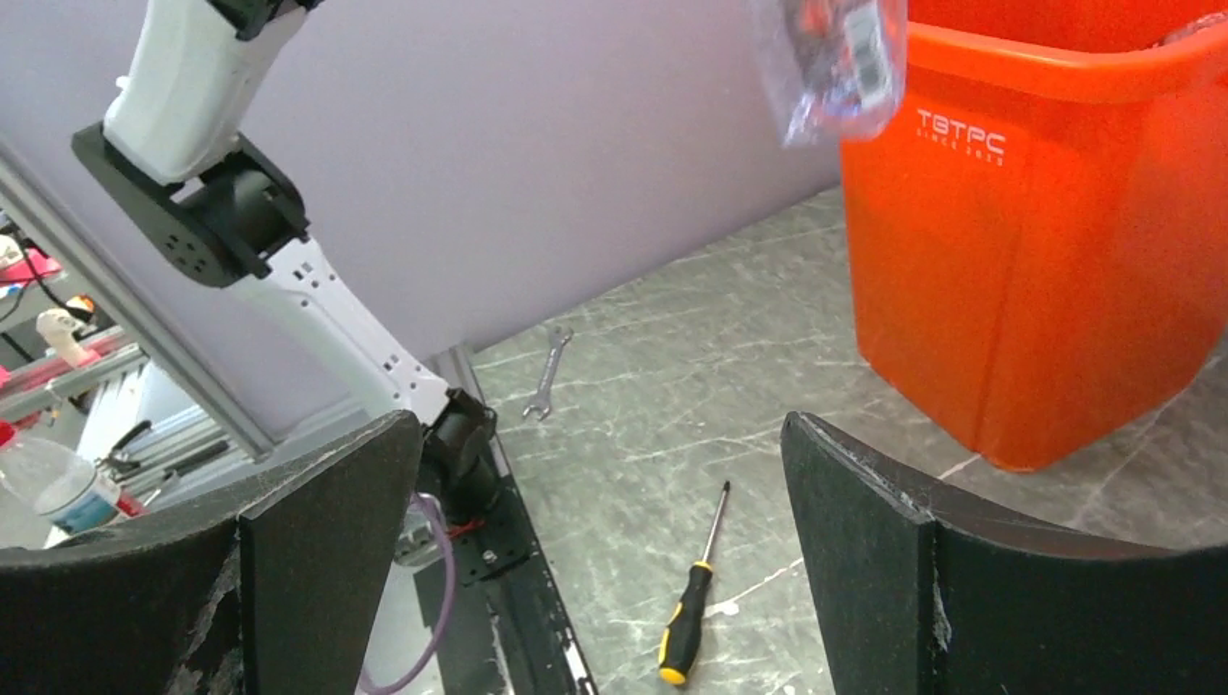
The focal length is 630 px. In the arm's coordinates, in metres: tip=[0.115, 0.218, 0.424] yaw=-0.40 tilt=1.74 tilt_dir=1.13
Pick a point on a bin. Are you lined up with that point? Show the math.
Bin: at (1037, 181)
Going straight down, the gripper lands: below the picture
Gap right in the picture ≈ 0.236 m
Gap up in the picture ≈ 0.261 m
Picture right, in the arm's axes = (cos(yaw), sin(yaw)) = (cos(-0.40), sin(-0.40)) = (0.921, -0.389)
Picture up, in the arm's axes = (-sin(yaw), cos(yaw)) = (0.389, 0.921)
Move = gap right × picture right + gap up × picture up = 0.236 × (0.921, -0.389) + 0.261 × (0.389, 0.921) = (0.319, 0.149) m
Goal = tip + move = (0.115, 0.218) + (0.319, 0.149) = (0.434, 0.367) m
Length of the move = √(0.319² + 0.149²) = 0.352 m
Lined up (within 0.02 m)? 0.352 ≥ 0.02, so no
